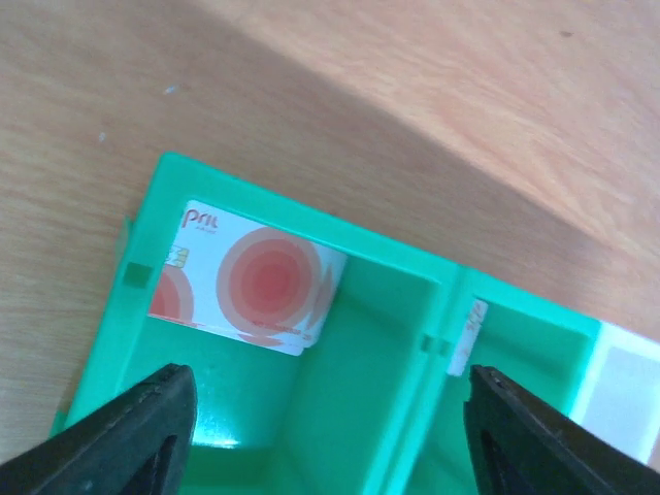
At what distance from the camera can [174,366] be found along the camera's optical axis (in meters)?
0.092

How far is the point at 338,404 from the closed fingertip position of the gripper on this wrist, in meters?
0.101

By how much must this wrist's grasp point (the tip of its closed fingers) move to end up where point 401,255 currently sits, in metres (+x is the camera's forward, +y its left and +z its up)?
(0.054, -0.027, 0.030)

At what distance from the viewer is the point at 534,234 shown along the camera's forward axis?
1.001 ft

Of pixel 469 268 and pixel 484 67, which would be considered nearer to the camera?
pixel 469 268

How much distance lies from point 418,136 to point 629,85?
8.79 inches

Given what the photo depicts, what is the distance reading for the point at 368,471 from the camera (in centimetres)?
16.2

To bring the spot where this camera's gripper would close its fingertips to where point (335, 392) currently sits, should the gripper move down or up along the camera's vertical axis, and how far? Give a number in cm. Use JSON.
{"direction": "down", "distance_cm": 3.7}

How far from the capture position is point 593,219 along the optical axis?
33.9 centimetres

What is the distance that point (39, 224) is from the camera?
16.2cm

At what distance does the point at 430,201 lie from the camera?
0.252 m

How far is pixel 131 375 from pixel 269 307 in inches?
2.75

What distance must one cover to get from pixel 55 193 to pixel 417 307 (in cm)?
15.4

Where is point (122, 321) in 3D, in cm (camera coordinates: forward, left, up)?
(11.1, 5.6, -2.1)

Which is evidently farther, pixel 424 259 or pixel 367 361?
pixel 367 361

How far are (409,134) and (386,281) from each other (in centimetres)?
9.8

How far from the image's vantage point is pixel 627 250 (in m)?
0.373

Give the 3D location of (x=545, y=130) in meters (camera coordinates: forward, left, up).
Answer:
(0.290, -0.158, 0.083)

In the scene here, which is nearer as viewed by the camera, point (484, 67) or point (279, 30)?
point (279, 30)

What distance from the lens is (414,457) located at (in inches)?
6.68

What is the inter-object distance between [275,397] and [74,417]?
4.87 inches

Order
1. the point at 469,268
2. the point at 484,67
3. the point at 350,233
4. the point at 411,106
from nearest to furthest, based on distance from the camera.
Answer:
the point at 350,233 < the point at 469,268 < the point at 411,106 < the point at 484,67

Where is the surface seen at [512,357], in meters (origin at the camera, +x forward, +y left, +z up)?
(0.253, -0.117, -0.071)

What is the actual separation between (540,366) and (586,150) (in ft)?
0.608

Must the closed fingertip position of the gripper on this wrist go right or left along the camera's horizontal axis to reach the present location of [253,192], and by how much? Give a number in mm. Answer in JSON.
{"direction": "left", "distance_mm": 22}

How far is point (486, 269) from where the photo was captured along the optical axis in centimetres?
28.7

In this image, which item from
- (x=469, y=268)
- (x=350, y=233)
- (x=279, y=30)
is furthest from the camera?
(x=279, y=30)
